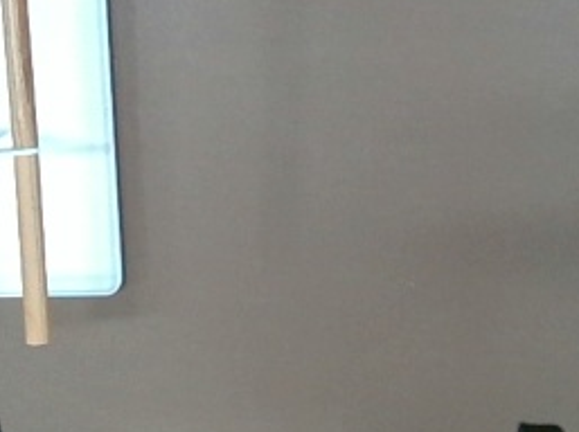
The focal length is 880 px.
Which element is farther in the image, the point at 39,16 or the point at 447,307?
the point at 447,307

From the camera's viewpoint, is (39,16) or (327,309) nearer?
(39,16)

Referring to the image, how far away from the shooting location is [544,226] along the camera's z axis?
2.047ft

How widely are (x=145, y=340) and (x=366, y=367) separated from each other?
0.534ft

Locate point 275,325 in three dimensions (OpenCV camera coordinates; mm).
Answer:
(-10, 79, 645)

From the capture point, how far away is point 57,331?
0.651 meters

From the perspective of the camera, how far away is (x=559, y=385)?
0.649 metres

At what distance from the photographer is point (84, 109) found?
0.608m

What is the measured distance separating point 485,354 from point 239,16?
0.990 ft

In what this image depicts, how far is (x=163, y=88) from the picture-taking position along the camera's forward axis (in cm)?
61.1

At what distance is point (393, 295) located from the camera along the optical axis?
63.8 cm

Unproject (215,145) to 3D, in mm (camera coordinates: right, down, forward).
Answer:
(-52, -51, 618)

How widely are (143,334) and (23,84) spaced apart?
0.221 metres

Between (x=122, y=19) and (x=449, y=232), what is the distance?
27.5cm

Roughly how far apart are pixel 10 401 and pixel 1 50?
10.20 inches

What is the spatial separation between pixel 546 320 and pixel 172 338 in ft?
0.896

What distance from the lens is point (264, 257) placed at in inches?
24.97

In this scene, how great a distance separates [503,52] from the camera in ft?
1.965

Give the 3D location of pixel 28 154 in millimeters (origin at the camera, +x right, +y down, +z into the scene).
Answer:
(-152, -37, 513)

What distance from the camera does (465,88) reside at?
60.5 centimetres

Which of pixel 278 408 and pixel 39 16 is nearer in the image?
pixel 39 16
